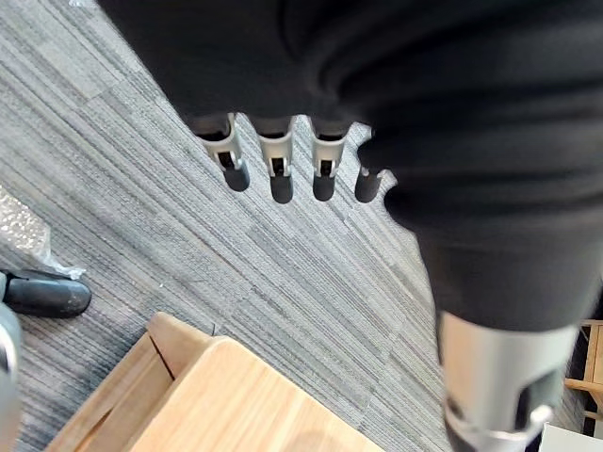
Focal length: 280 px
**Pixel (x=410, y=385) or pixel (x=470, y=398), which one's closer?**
pixel (x=470, y=398)

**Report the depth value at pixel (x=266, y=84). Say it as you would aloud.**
seven centimetres

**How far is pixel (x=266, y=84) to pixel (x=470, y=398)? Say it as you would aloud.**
ten centimetres

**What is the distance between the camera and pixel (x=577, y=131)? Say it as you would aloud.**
four centimetres

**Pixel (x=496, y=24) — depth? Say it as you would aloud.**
four centimetres

